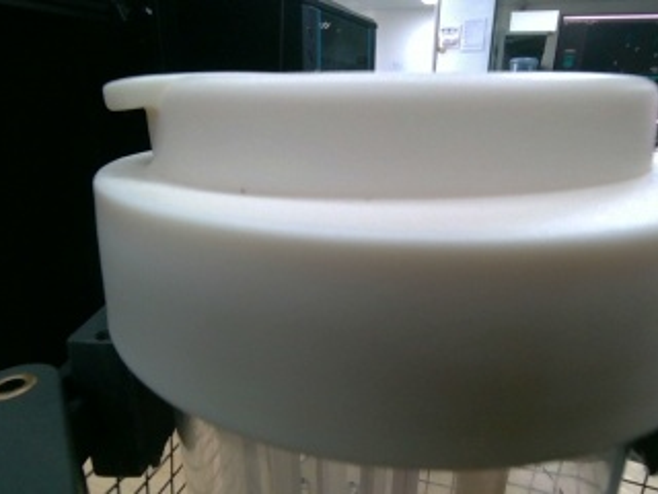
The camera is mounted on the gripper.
<question>Could you estimate how far the surface at column 206, row 38 is from the camera? Answer in cm. Reply in plain English.</question>
<answer>The distance between the lens and the surface at column 206, row 38 is 120.5 cm.</answer>
<question>How far into the scene is the surface at column 235, row 46, counting from the camera? Answer in cm. Reply in plain English.</question>
<answer>The depth of the surface at column 235, row 46 is 118.4 cm.</answer>
<question>For this image, is the surface at column 75, row 157 less than 80 cm away from the camera?</question>
<answer>no</answer>
<question>Measure the straight-line distance from the surface at column 75, row 157 to the surface at column 243, row 27. Answer in cm. Reply in plain English.</question>
<answer>The surface at column 75, row 157 and the surface at column 243, row 27 sit about 53.5 cm from each other.</answer>
<question>Is it more than 200 cm from the camera to the surface at column 297, row 42?</question>
<answer>no</answer>
<question>The surface at column 243, row 27 is how far from the camera? Answer in cm. Reply in plain English.</question>
<answer>From the viewpoint of this photo, the surface at column 243, row 27 is 115.9 cm away.</answer>
<question>Find which of the surface at column 210, row 23 and the surface at column 490, row 64 lies farther from the camera. Reply in plain English.</question>
<answer>Comparing the surface at column 210, row 23 with the surface at column 490, row 64, the object at greater depth is the surface at column 490, row 64.</answer>
